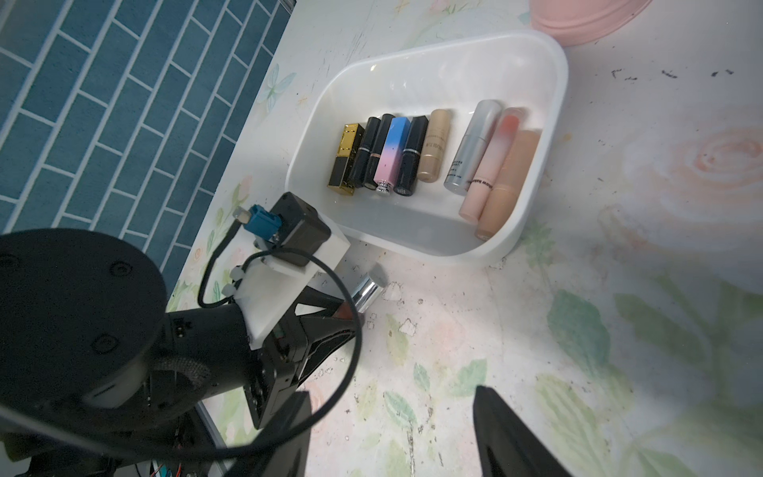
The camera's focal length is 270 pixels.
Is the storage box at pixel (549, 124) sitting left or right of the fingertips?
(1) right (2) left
1
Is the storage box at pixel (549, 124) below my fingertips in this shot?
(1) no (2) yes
1
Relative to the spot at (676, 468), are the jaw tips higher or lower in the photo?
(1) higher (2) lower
1
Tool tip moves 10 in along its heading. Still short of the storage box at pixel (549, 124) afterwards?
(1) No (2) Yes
1
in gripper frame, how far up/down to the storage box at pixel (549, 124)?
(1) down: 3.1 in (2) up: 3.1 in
2
